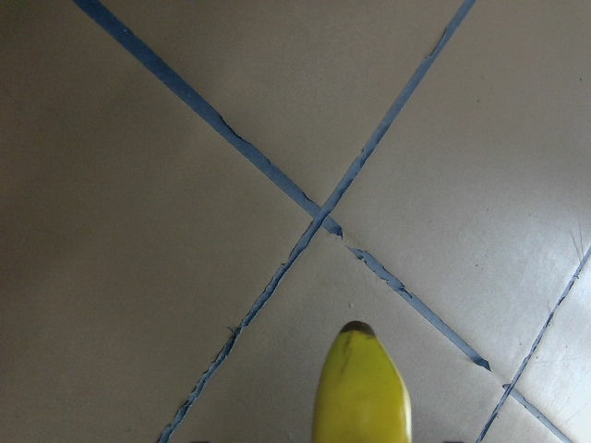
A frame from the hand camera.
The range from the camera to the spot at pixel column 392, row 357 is 42 centimetres.
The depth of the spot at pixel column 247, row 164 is 30 centimetres.
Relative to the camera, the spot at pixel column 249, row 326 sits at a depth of 33 centimetres.
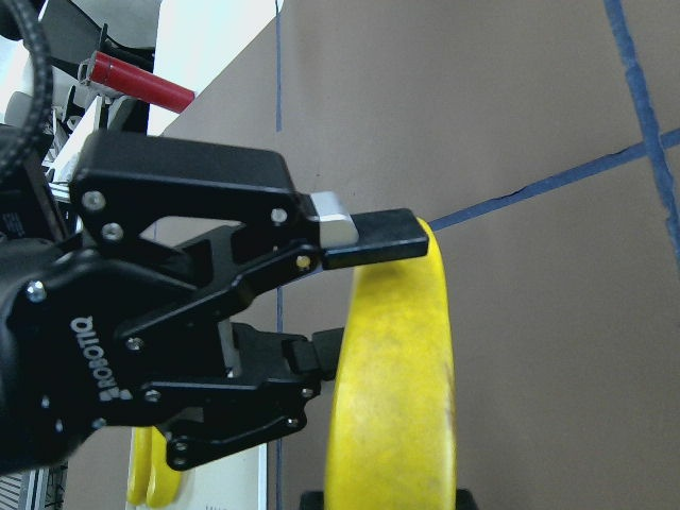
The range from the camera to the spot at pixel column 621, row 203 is 31 centimetres.
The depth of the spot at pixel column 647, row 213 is 30 centimetres.
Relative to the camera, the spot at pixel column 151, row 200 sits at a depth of 14 centimetres.
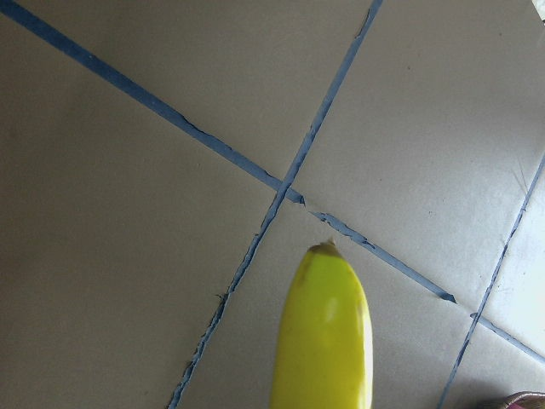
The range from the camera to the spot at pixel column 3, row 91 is 24 centimetres.
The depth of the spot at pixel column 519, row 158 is 57 centimetres.
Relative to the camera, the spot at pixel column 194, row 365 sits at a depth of 34 centimetres.
